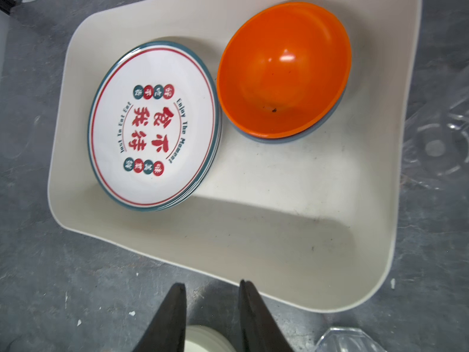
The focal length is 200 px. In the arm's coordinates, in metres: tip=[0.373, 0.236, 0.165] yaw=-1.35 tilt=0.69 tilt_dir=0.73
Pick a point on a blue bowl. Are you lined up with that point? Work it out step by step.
Blue bowl: at (288, 139)
Spot straight below the gripper: (256, 238)
Gap right in the image ≈ 0.039 m
Gap up in the image ≈ 0.093 m
Image right, in the arm's axes = (cos(yaw), sin(yaw)) = (cos(-1.35), sin(-1.35)) = (0.219, -0.976)
Image up, in the arm's axes = (-sin(yaw), cos(yaw)) = (0.976, 0.219)
Move = gap right × image right + gap up × image up = 0.039 × (0.219, -0.976) + 0.093 × (0.976, 0.219) = (0.099, -0.018) m
Goal = tip + move = (0.373, 0.236) + (0.099, -0.018) = (0.472, 0.218) m
Distance to move = √(0.099² + (-0.018)²) = 0.101 m
Lined up (within 0.02 m)? 0.101 ≥ 0.02, so no
